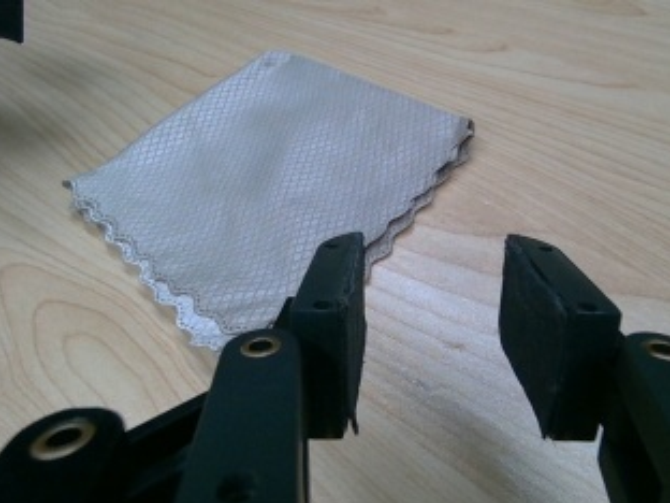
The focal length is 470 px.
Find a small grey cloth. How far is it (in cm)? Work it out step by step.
Pixel: (301, 157)
Edge pixels: (141, 275), (408, 100)
Size in pixels = √((408 - 141)² + (275 - 100)²) = 319 px
Physical size ≈ 13.2 cm
Distance = focal length · physical size / size in pixels = 470 · 13.2 / 319 = 19.4 cm
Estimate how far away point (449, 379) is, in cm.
13.8
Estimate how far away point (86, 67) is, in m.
0.266
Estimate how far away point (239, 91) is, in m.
0.226
